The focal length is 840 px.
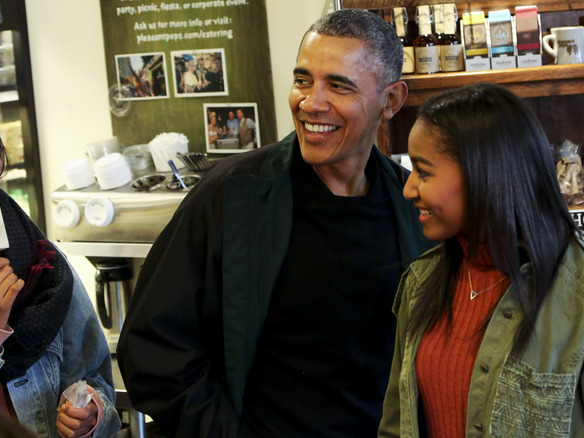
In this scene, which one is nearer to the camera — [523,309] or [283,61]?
[523,309]

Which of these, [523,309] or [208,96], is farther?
[208,96]

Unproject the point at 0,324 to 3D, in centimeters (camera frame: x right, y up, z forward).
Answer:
(-62, -23, 177)

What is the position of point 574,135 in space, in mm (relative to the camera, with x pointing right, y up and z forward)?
(1147, 339, 3454)

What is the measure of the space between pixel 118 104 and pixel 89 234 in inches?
31.9

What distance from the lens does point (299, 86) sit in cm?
196

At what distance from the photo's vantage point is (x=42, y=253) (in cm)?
204

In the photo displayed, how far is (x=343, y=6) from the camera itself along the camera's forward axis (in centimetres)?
303

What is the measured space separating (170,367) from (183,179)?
175cm

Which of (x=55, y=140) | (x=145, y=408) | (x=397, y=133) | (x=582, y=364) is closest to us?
(x=582, y=364)

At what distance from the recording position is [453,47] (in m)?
3.06

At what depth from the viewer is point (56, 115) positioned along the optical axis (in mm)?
4076

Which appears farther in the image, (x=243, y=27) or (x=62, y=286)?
(x=243, y=27)

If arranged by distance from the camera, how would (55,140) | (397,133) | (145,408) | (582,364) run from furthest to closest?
(55,140), (397,133), (145,408), (582,364)

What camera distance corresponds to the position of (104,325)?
12.2ft

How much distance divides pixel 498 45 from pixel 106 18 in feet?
6.16

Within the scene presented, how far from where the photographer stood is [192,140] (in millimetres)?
3944

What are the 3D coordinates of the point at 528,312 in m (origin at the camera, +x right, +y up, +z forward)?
(0.41, -0.16, 1.47)

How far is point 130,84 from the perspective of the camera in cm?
397

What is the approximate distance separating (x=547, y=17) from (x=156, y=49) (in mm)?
1744

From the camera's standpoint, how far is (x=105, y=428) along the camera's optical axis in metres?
2.01

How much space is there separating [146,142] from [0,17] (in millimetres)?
904

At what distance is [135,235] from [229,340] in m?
1.66
